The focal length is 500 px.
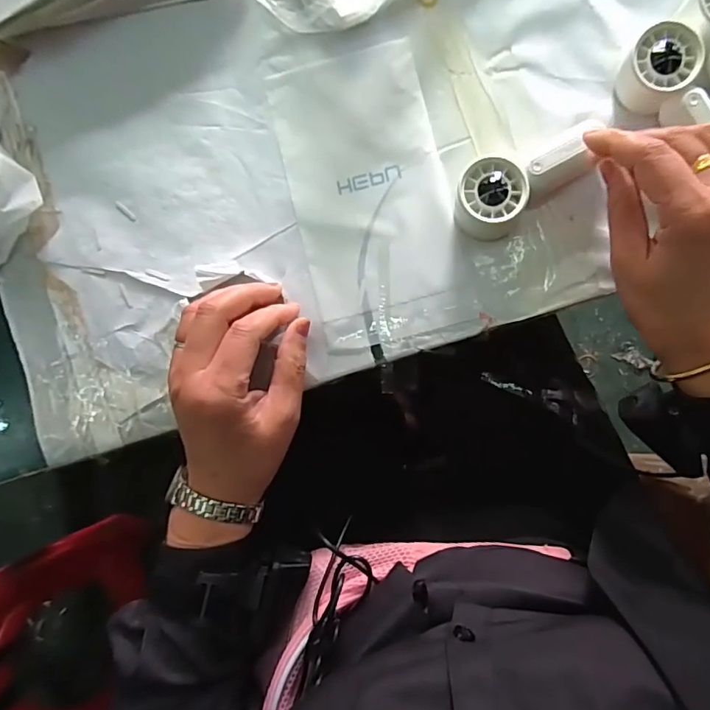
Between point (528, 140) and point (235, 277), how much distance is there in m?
0.23

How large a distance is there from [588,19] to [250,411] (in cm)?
36.4

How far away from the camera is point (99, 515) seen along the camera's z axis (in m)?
1.31

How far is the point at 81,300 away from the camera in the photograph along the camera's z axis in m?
0.40

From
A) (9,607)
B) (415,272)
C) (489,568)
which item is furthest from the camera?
(9,607)

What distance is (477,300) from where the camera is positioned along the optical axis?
0.35 meters

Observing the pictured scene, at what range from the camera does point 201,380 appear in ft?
1.04

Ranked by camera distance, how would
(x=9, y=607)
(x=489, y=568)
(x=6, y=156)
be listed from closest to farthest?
(x=489, y=568) < (x=6, y=156) < (x=9, y=607)

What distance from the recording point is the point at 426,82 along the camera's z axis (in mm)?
371

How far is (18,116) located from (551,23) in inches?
15.91

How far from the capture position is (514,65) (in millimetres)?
365

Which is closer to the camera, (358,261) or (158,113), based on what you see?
(358,261)

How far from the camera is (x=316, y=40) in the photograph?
387 mm

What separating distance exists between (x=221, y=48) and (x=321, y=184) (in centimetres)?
13.1

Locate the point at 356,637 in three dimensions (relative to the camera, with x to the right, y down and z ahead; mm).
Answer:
(3, 190, 333)

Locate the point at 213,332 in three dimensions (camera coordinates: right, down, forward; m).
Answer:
(-0.086, -0.013, 0.329)

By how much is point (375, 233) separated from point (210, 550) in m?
0.24

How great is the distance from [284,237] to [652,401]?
279 millimetres

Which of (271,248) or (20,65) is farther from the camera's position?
(20,65)

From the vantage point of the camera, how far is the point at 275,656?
36.3 cm

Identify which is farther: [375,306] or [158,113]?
[158,113]

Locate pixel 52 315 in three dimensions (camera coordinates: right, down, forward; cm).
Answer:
(-22.2, -2.8, 40.8)

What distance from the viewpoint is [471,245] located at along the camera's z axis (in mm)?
358
